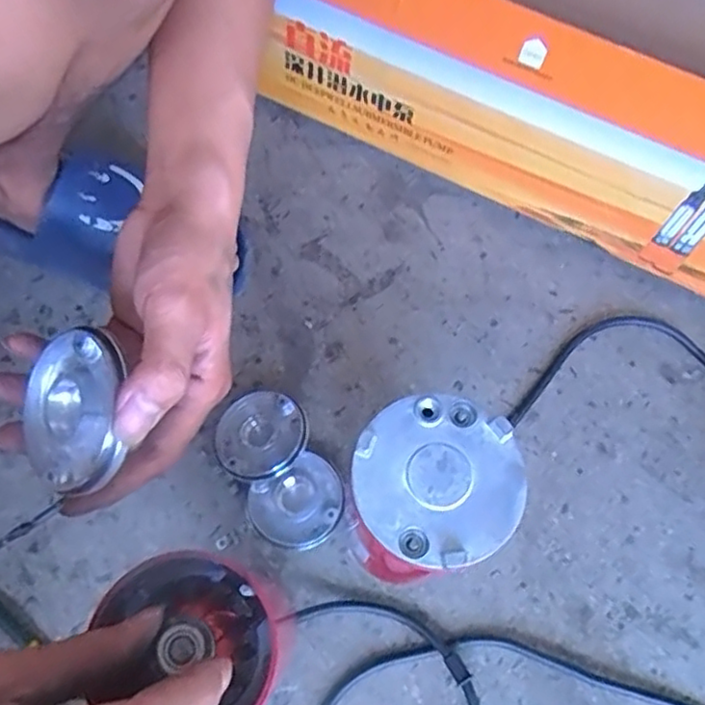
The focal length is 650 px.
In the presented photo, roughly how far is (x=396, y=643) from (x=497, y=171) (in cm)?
39.6

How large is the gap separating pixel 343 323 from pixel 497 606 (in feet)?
0.855

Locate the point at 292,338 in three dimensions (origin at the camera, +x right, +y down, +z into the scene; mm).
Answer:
(-52, -12, 563)

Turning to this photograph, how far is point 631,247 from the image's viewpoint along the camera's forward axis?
22.30 inches

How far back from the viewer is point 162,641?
0.259 meters

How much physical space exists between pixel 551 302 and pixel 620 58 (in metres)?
0.213

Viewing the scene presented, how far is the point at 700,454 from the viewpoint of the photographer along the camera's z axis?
0.538 metres

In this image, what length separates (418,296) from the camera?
23.02 inches

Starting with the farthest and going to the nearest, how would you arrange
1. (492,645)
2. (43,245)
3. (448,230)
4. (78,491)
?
(448,230) > (43,245) > (492,645) > (78,491)

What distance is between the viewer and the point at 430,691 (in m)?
0.465

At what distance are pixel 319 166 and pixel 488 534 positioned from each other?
17.81 inches

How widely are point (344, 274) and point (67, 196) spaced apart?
0.774 feet

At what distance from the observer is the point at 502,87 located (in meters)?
0.500

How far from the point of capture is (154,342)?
0.887 feet

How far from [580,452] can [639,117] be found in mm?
261

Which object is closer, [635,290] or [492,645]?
[492,645]

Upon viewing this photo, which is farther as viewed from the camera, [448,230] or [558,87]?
[448,230]

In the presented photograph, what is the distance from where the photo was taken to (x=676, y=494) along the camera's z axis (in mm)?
525

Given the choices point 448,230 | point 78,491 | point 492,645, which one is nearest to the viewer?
point 78,491

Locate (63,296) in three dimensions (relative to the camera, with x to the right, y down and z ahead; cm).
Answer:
(-25.5, -5.0, 57.2)

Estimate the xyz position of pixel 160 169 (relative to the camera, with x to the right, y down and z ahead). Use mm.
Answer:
(-98, -93, 330)

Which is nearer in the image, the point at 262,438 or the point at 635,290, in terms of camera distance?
the point at 262,438

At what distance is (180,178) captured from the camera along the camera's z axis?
31.7 centimetres
